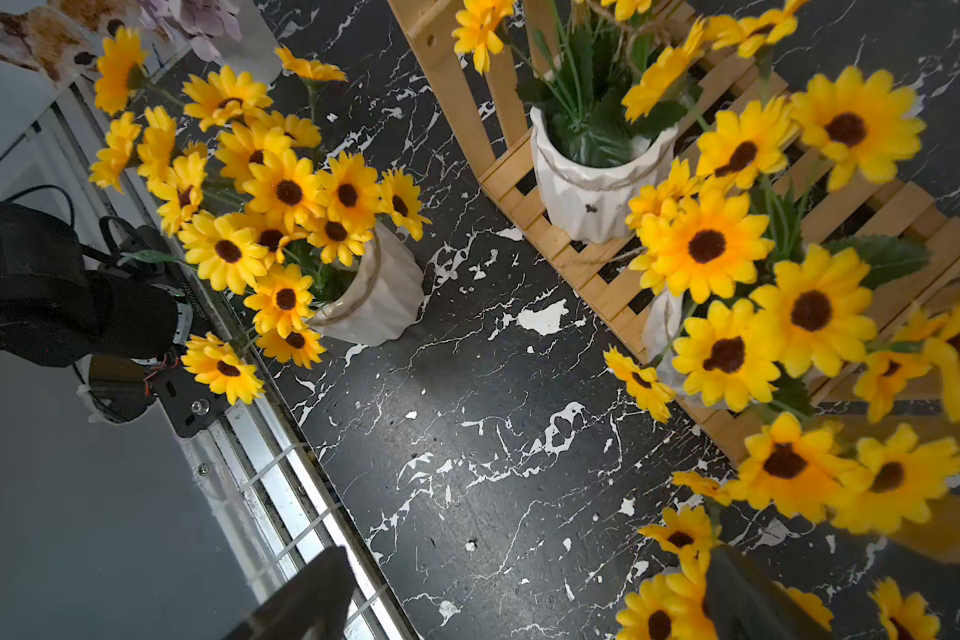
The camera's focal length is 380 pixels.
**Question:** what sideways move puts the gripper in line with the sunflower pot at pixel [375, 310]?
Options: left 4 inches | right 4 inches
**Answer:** left 4 inches

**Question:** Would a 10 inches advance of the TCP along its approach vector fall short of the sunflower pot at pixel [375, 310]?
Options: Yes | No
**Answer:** No

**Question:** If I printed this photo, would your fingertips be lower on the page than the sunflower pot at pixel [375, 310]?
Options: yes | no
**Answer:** yes

